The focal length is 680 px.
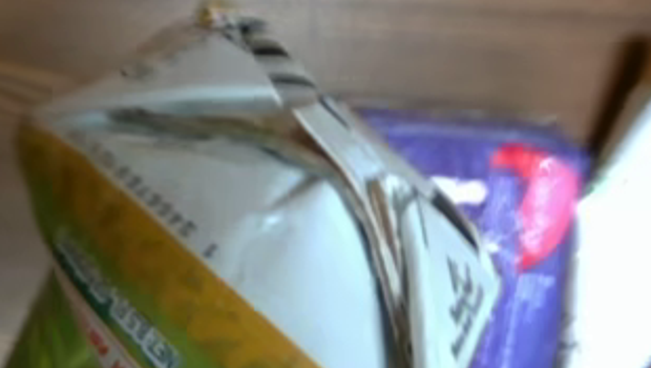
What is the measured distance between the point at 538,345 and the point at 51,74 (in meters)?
0.256

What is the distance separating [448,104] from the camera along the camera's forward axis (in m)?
0.360

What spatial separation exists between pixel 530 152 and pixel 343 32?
0.100 m

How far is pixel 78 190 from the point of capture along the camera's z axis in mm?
65

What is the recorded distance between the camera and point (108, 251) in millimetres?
63

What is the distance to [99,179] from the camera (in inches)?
2.55

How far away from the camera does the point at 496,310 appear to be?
322mm

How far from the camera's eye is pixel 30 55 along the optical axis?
296mm

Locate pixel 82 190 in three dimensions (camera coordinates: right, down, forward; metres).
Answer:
(-0.024, 0.001, 0.065)

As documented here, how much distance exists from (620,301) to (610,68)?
0.117 meters

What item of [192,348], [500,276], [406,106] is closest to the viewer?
[192,348]

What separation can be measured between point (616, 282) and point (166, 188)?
34.8 cm

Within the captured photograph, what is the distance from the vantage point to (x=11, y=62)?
0.294m

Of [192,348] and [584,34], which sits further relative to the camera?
[584,34]

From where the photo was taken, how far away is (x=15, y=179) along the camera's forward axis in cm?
30.8

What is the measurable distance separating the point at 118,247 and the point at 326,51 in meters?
0.283

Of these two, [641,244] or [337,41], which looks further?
[641,244]

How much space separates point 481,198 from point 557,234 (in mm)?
41

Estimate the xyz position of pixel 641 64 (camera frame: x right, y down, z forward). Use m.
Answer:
(0.159, -0.062, 0.385)

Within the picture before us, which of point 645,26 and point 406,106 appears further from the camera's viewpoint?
point 645,26

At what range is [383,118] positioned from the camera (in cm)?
30.4

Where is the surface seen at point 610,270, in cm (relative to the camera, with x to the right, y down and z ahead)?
(13.7, 4.2, 37.2)

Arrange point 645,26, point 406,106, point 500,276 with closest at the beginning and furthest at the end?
point 500,276, point 406,106, point 645,26
